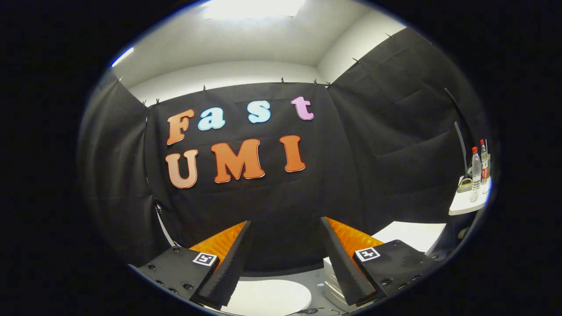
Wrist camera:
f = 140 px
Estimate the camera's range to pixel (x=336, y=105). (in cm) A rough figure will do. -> ~142 centimetres.
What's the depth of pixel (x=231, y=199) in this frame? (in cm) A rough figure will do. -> ~102 centimetres.
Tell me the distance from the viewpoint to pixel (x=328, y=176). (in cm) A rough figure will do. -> ~120 centimetres.
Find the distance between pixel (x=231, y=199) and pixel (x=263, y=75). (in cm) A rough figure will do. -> ~196 centimetres.
